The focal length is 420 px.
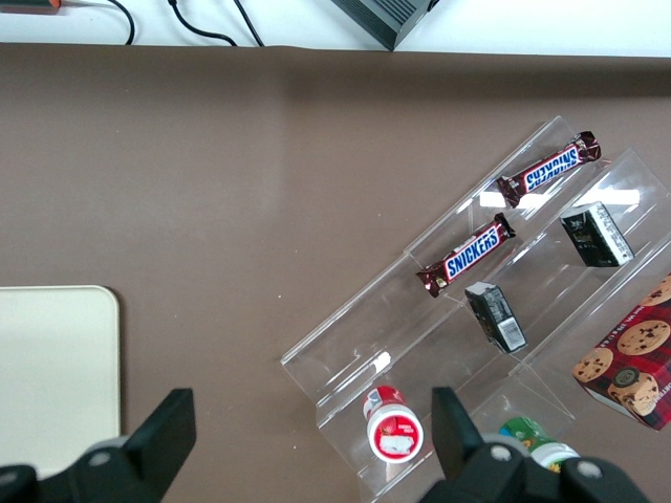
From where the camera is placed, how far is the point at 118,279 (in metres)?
0.579

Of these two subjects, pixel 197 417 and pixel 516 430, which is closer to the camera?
pixel 516 430

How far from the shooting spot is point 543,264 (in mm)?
587

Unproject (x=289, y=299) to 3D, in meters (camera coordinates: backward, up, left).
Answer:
(-0.586, -0.072, 0.073)

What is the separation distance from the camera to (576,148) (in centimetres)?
55.2

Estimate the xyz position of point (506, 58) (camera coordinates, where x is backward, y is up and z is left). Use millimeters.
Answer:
(-613, 279, -242)

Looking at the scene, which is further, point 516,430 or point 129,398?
point 129,398

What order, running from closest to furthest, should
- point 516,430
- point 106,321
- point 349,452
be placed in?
1. point 516,430
2. point 349,452
3. point 106,321

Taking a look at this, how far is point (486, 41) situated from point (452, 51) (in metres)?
0.052

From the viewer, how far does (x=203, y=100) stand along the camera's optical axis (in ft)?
1.936

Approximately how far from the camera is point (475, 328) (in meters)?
0.584

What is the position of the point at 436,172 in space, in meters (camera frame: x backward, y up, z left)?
(-0.599, 0.110, -0.136)

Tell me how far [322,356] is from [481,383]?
0.736 feet

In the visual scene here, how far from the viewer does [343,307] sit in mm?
584

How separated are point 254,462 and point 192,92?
0.528 metres

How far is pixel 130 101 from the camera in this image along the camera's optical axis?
58.7 centimetres

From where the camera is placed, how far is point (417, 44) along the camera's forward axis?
0.605m

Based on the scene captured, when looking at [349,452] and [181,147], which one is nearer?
[349,452]

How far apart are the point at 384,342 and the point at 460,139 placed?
12.22 inches

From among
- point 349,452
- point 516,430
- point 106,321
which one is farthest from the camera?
point 106,321

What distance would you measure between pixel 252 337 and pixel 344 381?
0.142 m

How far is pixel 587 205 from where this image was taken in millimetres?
448

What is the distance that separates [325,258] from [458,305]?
19.3 centimetres
